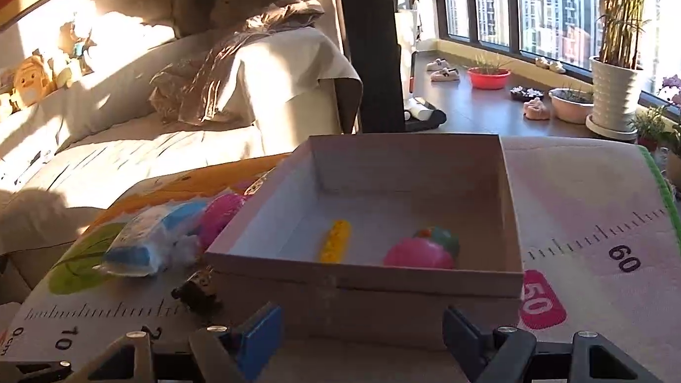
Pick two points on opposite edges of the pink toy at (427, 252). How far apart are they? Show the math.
Physical span ≈ 4.4 cm
Endpoints: (388, 251), (449, 253)
Apparent span = √((449 − 388)² + (253 − 251)²) = 61 px
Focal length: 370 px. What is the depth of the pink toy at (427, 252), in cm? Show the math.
Depth = focal length × physical span / apparent span = 370 × 4.4 / 61 = 26.7 cm
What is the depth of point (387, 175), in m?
0.377
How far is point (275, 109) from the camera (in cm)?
92.3
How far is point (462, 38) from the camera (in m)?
3.422
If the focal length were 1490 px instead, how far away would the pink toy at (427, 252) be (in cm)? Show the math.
Depth = focal length × physical span / apparent span = 1490 × 4.4 / 61 = 107.5 cm
